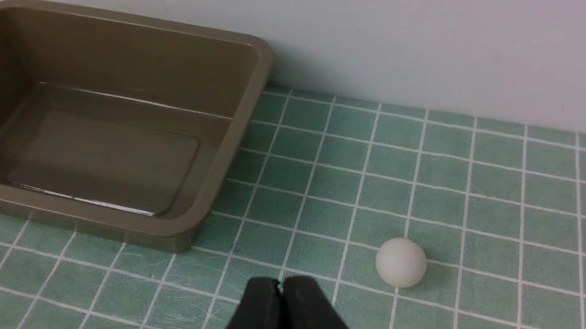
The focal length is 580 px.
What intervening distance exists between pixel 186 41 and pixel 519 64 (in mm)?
311

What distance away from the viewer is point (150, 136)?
589mm

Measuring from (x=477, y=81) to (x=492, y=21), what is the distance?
7.1cm

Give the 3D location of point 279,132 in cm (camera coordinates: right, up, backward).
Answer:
(-1.4, 3.3, -59.7)

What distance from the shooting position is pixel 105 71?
0.605 m

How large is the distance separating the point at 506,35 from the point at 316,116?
0.195 meters

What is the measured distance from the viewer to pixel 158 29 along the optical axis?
0.553 meters

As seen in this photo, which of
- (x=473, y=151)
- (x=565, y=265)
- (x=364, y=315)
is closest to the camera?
(x=364, y=315)

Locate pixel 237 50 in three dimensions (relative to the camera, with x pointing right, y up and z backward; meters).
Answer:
(-0.052, 0.108, -0.546)

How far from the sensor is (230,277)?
49.4 cm

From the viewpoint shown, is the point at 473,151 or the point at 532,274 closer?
the point at 532,274

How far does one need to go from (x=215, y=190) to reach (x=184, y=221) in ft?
0.115

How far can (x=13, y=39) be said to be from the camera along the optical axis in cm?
59.3

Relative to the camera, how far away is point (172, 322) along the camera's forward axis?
0.469 m

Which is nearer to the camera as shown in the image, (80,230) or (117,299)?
(117,299)

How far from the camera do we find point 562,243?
519mm

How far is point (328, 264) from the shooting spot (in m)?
0.504

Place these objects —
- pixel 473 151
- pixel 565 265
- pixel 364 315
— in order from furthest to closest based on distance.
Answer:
pixel 473 151 > pixel 565 265 > pixel 364 315

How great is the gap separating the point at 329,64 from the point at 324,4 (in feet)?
0.239

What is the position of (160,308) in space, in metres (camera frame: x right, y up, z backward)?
(-0.110, -0.120, -0.476)

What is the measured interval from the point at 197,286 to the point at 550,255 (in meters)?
0.304

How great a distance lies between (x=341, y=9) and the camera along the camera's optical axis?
54.1 cm

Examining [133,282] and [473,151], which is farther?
[473,151]
